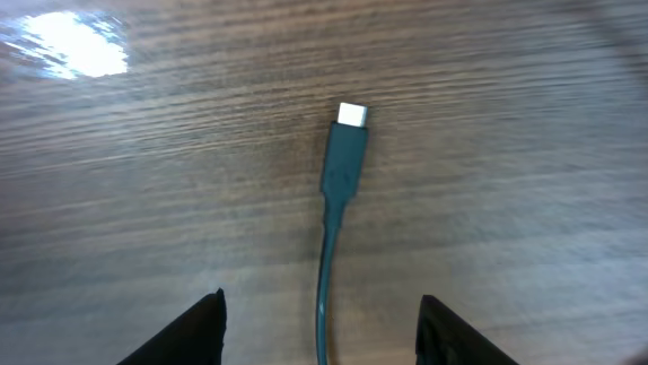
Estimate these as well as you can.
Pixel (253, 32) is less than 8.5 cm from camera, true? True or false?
False.
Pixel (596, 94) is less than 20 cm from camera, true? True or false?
True.
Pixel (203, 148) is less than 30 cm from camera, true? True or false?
True.
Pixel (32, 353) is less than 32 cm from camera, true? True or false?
True.
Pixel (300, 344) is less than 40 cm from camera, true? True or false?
True.
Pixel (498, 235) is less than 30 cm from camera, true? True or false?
True.
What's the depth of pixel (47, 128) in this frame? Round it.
Around 12 cm.
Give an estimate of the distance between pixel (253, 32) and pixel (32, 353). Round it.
Around 16 cm.
